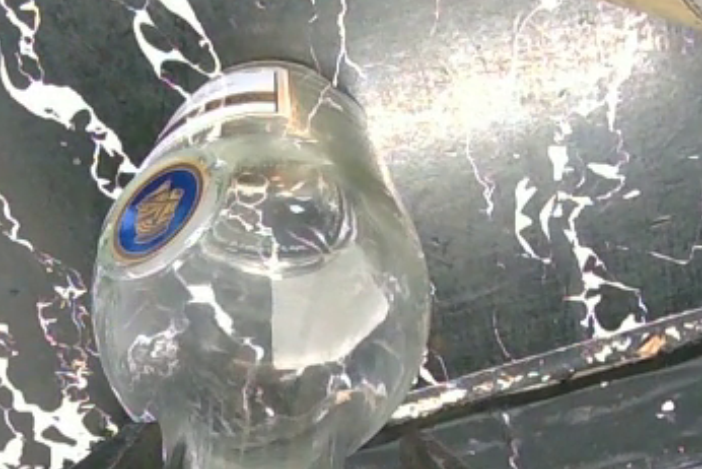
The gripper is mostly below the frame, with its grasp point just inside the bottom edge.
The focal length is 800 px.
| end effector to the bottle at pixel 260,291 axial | 1.4 inches |
